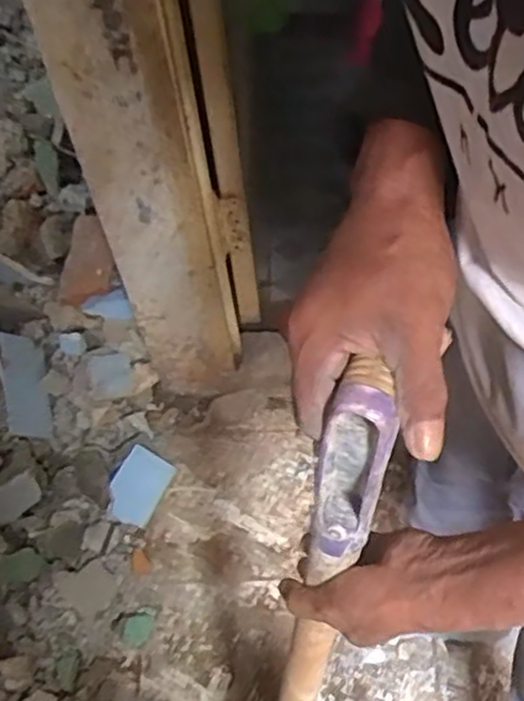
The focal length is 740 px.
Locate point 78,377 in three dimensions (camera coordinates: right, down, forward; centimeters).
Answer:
(-34.2, 6.0, 141.7)

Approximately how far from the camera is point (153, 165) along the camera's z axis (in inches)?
40.21

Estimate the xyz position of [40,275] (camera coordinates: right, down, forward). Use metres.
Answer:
(-0.424, -0.132, 1.488)

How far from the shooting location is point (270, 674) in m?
1.150

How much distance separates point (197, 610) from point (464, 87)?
1.074m

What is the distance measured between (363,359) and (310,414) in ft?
0.120

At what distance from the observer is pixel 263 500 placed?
1.332 metres

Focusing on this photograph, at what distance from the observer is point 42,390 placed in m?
1.393

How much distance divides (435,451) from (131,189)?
2.630 feet

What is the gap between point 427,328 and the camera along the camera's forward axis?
33.7 cm

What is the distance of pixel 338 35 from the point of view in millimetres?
1819

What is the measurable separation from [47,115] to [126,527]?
763mm

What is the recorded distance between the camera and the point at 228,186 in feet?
3.881

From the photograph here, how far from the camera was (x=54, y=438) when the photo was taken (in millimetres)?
1387

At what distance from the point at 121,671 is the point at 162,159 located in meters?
0.792

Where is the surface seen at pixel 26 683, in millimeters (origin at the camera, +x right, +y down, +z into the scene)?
(-373, 532, 1136)

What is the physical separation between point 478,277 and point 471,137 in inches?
3.19

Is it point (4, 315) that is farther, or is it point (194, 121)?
point (4, 315)

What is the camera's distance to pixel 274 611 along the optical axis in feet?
3.931
